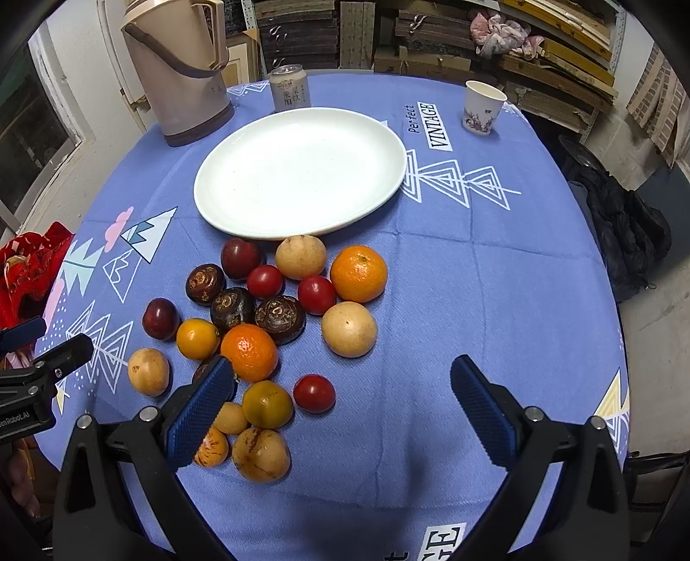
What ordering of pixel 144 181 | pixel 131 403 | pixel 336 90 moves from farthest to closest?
pixel 336 90 → pixel 144 181 → pixel 131 403

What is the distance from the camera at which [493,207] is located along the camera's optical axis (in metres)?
0.28

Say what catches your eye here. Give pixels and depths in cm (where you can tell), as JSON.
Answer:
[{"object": "white plate", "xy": [301, 172], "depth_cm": 30.6}, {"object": "blue tablecloth", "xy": [474, 302], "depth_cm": 22.5}, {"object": "blue patterned cloth", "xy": [431, 268], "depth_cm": 24.3}, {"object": "thermos jug", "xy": [181, 73]}]

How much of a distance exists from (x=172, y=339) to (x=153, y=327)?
0.094 ft

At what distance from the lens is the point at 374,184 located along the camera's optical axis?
11.23 inches

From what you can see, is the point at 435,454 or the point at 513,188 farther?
the point at 513,188

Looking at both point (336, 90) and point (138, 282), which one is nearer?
point (138, 282)

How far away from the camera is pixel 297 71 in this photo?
1.062 ft

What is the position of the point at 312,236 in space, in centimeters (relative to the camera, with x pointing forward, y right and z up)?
(21.9, -2.4, 4.0)

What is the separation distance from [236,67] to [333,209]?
1273mm

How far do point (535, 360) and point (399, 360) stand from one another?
0.14 metres

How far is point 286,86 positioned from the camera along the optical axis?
0.34m

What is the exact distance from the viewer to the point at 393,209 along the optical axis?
0.28 metres

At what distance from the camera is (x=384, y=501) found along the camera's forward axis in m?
0.15

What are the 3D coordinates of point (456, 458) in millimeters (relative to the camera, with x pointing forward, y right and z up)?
(164, 92, -139)

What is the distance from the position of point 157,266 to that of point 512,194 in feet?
1.52

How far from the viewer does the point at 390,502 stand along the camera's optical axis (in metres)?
0.15

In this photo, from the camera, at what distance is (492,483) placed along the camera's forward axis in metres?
0.15
